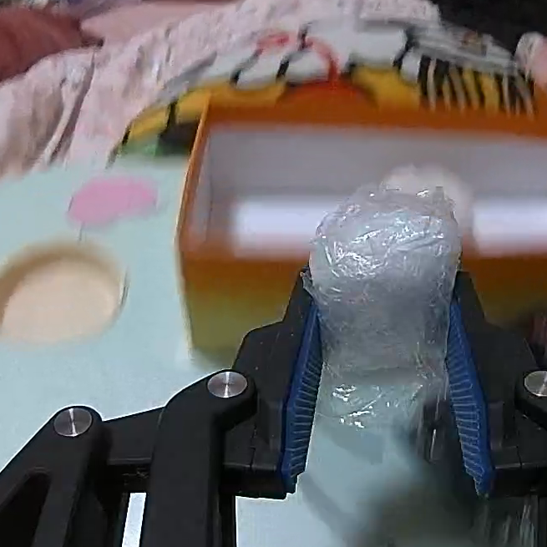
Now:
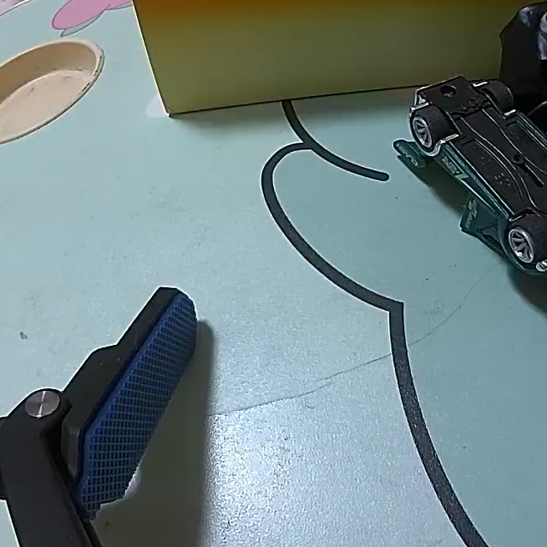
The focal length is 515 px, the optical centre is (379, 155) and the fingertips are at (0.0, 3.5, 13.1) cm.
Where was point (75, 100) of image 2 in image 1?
[104, 327]
